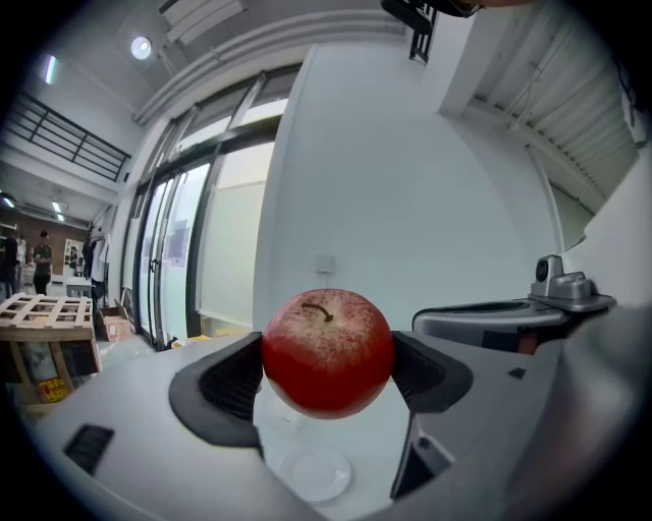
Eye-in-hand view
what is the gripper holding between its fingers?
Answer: a red apple is held between the gripper's two black fingers.
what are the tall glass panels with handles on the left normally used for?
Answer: going in and out
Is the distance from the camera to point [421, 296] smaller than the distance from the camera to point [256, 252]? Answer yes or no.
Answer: yes
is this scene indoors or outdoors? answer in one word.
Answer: indoors
